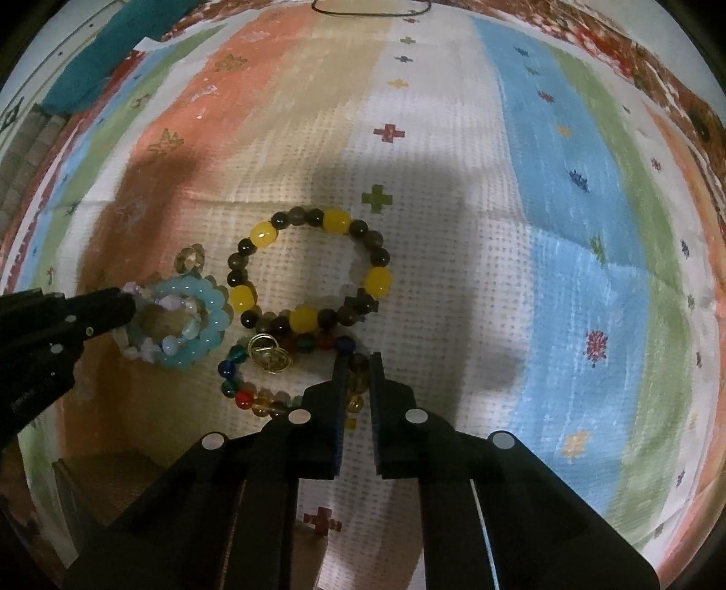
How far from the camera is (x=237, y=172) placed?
156mm

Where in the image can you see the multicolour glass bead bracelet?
(254,395)

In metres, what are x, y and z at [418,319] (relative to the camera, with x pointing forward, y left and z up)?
(0.126, -0.026, -0.010)

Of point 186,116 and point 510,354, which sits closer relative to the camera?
point 510,354

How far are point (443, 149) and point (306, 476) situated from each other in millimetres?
176

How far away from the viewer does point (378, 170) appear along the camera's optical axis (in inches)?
5.77

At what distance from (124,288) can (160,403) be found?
0.073m

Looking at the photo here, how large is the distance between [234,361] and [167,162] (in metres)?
0.171

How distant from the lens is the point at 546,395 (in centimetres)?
11.1

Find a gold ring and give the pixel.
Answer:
(268,356)

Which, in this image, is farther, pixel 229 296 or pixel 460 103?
pixel 460 103

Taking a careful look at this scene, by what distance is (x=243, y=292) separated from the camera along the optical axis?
0.134m

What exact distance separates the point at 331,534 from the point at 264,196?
0.189 m

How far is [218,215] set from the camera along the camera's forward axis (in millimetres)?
148

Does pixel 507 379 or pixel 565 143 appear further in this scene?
pixel 565 143

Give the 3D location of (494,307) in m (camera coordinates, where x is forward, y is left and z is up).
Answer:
(0.121, -0.062, -0.005)

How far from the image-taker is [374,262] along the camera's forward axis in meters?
0.133

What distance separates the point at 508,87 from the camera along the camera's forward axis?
0.169m

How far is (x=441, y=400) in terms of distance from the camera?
0.115 m
